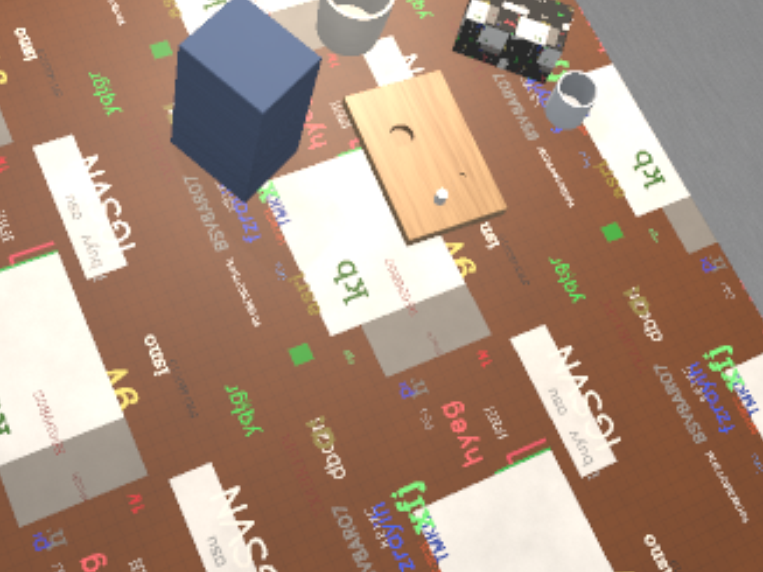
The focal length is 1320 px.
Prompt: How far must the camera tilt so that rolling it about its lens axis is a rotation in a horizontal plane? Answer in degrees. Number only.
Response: 24

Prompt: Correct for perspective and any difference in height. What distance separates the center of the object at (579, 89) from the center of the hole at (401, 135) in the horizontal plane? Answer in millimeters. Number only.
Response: 159

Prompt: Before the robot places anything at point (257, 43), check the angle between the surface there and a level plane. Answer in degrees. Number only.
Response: 0

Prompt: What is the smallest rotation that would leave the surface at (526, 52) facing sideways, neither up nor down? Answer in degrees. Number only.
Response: 1

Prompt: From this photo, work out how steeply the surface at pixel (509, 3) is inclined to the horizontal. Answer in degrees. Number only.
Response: 0

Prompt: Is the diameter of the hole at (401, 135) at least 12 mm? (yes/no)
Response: Yes

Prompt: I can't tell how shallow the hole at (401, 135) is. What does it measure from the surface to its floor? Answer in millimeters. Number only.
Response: 9

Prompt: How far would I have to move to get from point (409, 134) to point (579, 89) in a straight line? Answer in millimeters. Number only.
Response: 162

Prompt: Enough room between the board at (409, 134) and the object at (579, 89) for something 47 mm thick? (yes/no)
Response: Yes

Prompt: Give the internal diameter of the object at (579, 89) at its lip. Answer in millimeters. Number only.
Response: 33

